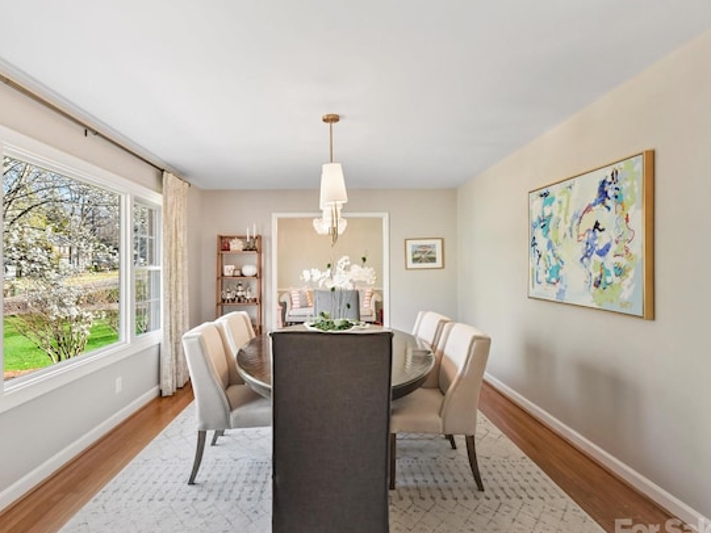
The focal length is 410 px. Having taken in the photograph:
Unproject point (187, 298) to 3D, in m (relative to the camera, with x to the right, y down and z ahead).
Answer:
(-1.92, 0.37, 4.49)

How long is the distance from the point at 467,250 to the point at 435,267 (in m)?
0.50

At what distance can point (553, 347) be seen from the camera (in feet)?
10.9

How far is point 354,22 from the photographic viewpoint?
1838mm

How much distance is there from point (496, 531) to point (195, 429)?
2.30 meters

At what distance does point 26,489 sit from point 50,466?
203 millimetres

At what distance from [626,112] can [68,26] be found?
301 cm

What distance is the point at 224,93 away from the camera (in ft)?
8.22

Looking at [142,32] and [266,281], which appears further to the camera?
[266,281]

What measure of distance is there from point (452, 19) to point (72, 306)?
121 inches

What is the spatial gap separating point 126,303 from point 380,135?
2.66m

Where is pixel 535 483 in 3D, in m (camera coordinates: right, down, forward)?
(1.06, 1.29, 2.43)

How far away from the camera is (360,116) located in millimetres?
2946

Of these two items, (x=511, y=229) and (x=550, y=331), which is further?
(x=511, y=229)

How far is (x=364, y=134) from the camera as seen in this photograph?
132 inches

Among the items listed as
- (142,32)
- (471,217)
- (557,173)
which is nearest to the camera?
(142,32)

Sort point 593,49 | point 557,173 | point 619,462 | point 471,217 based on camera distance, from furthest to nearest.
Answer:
1. point 471,217
2. point 557,173
3. point 619,462
4. point 593,49

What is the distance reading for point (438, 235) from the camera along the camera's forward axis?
5591 mm

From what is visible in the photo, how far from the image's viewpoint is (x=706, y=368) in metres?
2.05

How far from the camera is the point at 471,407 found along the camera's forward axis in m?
2.35

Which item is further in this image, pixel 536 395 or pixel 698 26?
pixel 536 395

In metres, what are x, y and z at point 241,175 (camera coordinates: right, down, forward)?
(-1.31, -1.04, 4.59)

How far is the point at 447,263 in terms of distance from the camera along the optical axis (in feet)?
18.3
